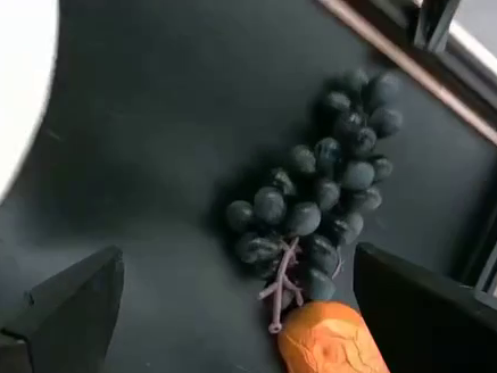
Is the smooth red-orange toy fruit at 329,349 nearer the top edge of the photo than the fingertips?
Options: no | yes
no
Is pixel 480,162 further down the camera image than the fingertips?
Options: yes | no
no
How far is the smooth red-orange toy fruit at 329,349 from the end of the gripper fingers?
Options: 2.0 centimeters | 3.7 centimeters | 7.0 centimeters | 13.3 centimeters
13.3 centimeters
